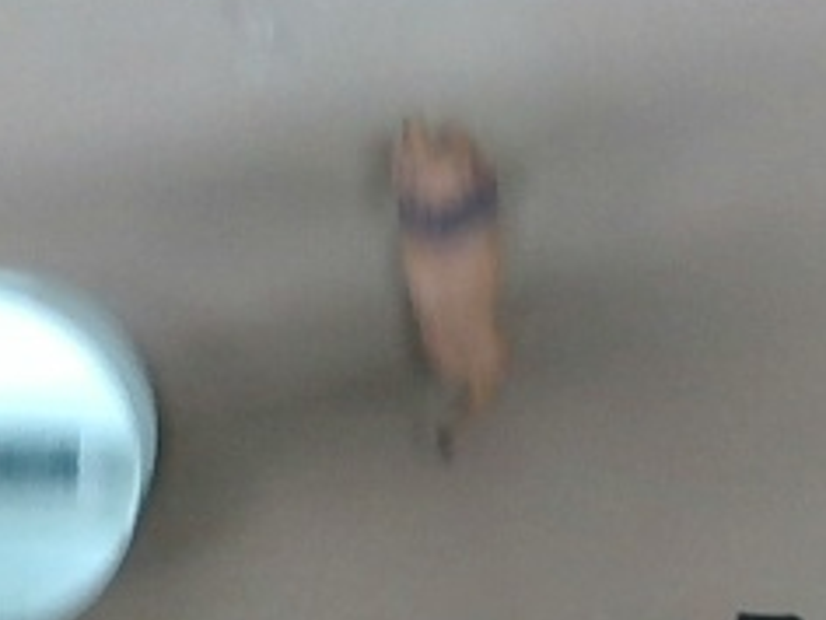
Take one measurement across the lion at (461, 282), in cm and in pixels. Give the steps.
Actual span: about 3.2 cm
Endpoints: (405, 287), (503, 279)
Apparent span = sqrt((503 - 405)^2 + (287 - 279)^2) = 98 px
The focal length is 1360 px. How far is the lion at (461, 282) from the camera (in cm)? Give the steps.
Depth = focal length * actual span / apparent span = 1360 * 3.2 / 98 = 44.4 cm
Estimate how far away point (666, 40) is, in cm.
48.3
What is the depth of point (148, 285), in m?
0.483
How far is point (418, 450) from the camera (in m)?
0.497
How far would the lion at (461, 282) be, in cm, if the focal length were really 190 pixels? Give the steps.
Depth = focal length * actual span / apparent span = 190 * 3.2 / 98 = 6.2 cm
